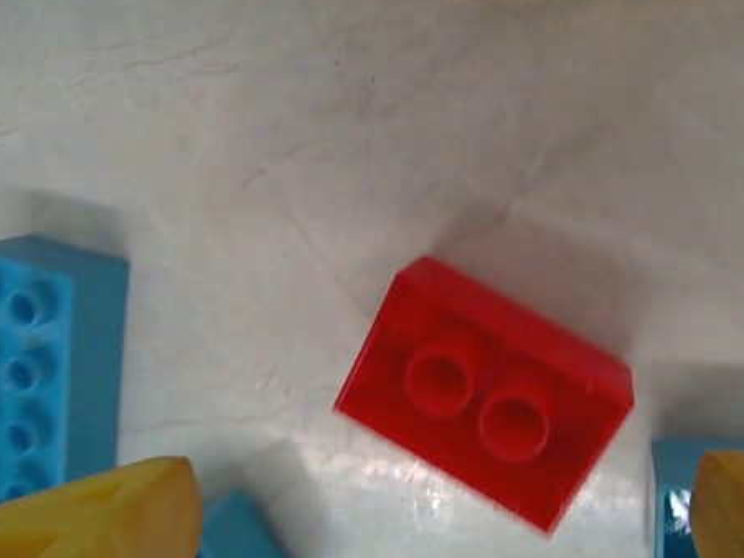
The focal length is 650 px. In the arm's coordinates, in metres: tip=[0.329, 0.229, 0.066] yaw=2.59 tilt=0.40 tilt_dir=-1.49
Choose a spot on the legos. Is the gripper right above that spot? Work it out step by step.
Legos: at (485, 395)
Going straight down, the gripper lands at: (480, 413)
Gap right in the image ≈ 0.001 m
Gap up in the image ≈ 0.003 m
Image right, in the arm's axes = (cos(yaw), sin(yaw)) = (cos(2.59), sin(2.59)) = (-0.852, 0.524)
Image up, in the arm's axes = (-sin(yaw), cos(yaw)) = (-0.524, -0.852)
Move = gap right × image right + gap up × image up = 0.001 × (-0.852, 0.524) + 0.003 × (-0.524, -0.852) = (-0.002, -0.002) m
New position = tip + move = (0.329, 0.229) + (-0.002, -0.002) = (0.327, 0.227) m
Length of the move = √((-0.002)² + (-0.002)²) = 0.003 m
Lined up (within 0.02 m)? 0.003 < 0.02, so yes
